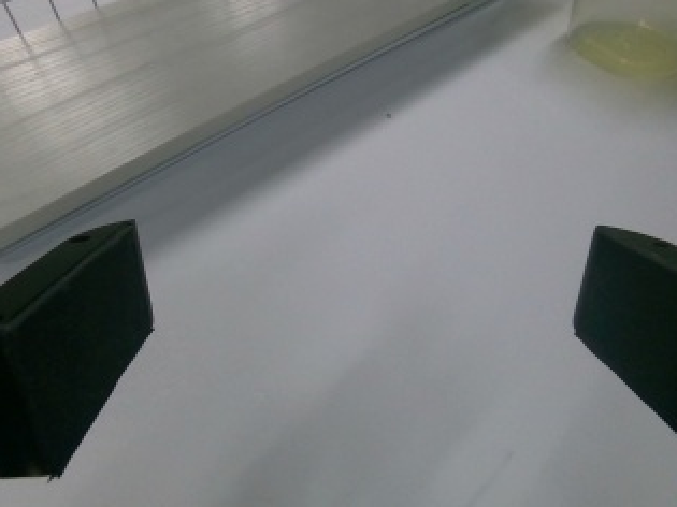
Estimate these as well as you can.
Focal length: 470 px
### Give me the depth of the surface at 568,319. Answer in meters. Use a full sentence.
The camera depth at the surface at 568,319 is 0.18 meters.

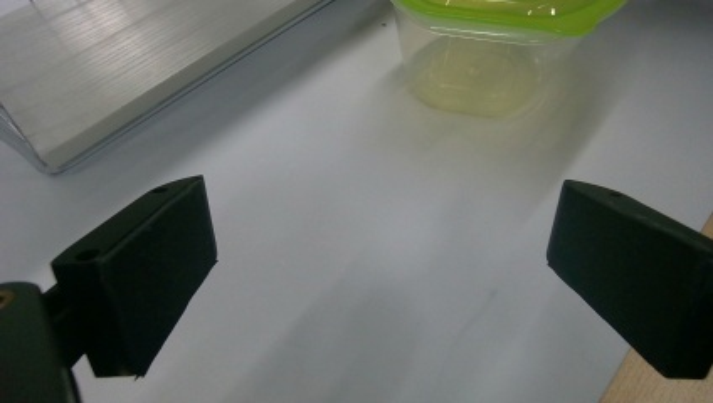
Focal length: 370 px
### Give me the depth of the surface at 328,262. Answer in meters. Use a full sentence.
The camera depth at the surface at 328,262 is 0.15 meters.

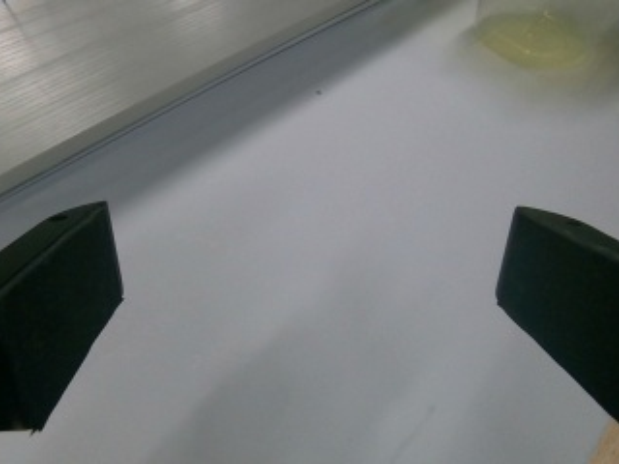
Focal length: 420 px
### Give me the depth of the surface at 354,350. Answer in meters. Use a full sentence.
The camera depth at the surface at 354,350 is 0.16 meters.

